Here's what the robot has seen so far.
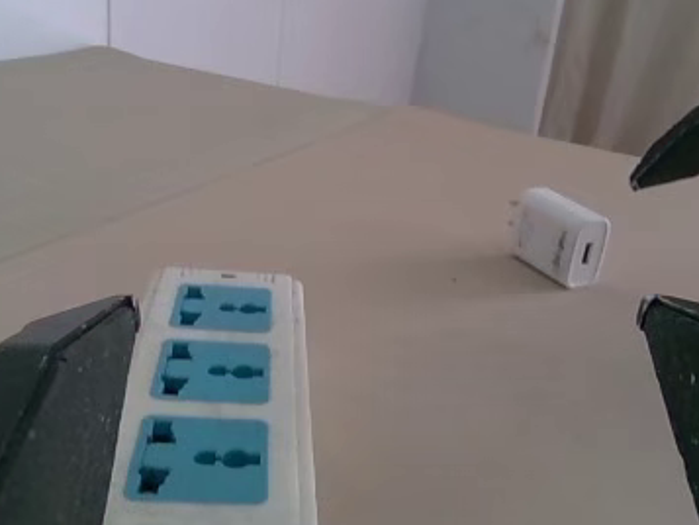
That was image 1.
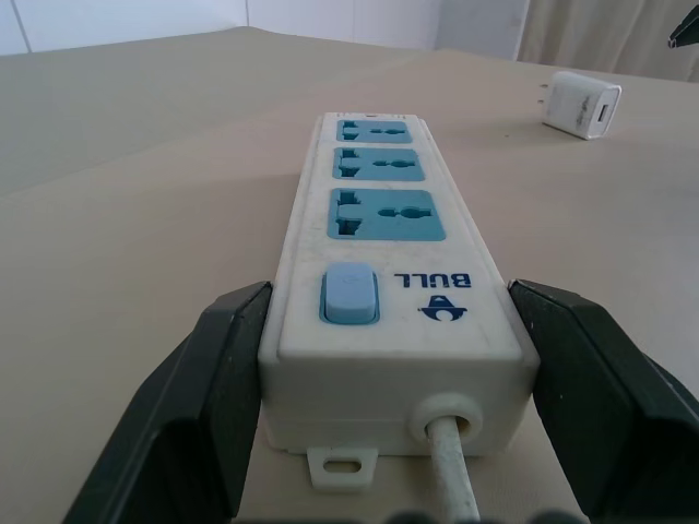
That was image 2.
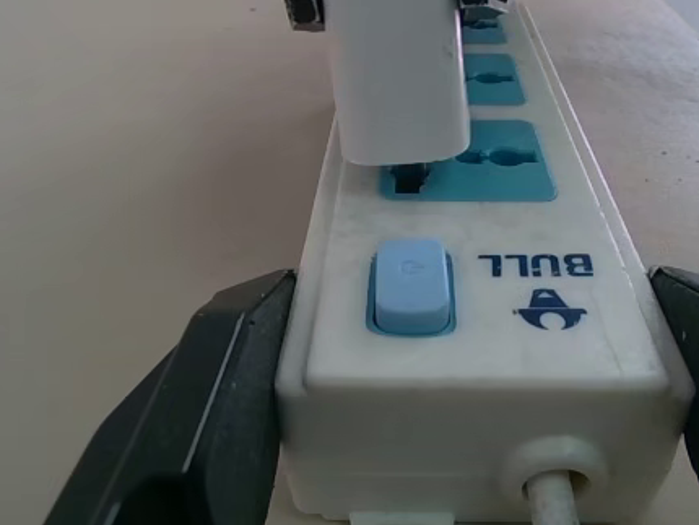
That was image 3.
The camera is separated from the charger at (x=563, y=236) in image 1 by 0.384 m.
